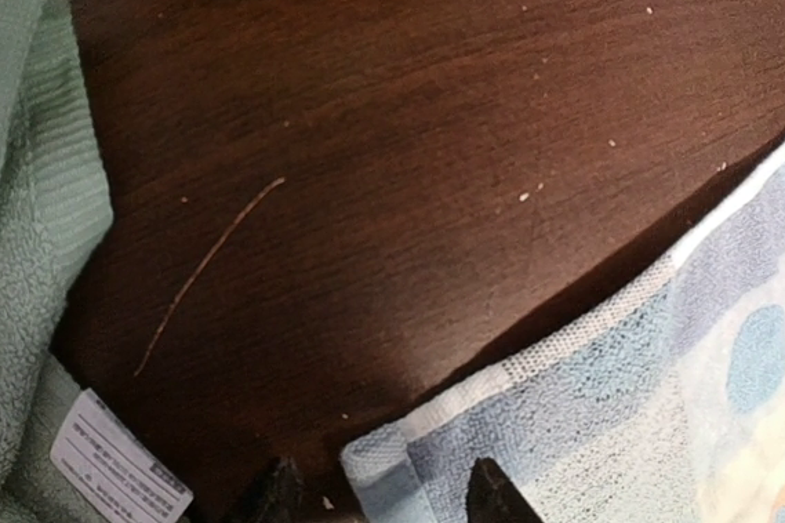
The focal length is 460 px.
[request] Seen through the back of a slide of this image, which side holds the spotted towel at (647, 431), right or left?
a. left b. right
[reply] a
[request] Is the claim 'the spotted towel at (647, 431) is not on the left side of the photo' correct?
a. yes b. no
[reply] a
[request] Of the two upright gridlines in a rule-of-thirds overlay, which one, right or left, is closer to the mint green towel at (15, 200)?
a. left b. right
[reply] a
